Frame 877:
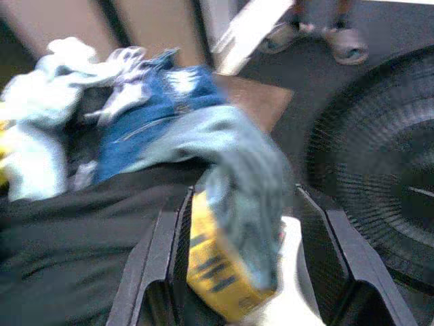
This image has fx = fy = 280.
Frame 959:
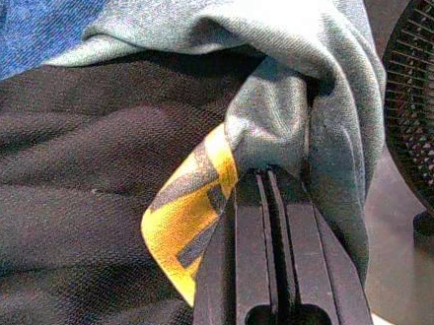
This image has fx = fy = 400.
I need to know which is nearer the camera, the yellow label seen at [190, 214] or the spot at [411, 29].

Going with the yellow label seen at [190, 214].

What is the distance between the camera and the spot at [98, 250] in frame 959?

About 4.1 inches from the camera.

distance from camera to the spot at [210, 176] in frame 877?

Depth: 7.2 inches.

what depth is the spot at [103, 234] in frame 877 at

It's about 7.0 inches away.

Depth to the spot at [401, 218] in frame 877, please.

I'd say 15.1 inches.

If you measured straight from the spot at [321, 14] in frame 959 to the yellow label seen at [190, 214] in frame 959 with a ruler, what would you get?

Best guess: 2.5 inches.

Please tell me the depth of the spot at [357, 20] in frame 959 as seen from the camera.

4.7 inches.

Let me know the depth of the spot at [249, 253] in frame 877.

About 7.5 inches from the camera.

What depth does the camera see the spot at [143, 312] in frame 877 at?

Estimated at 2.5 inches.

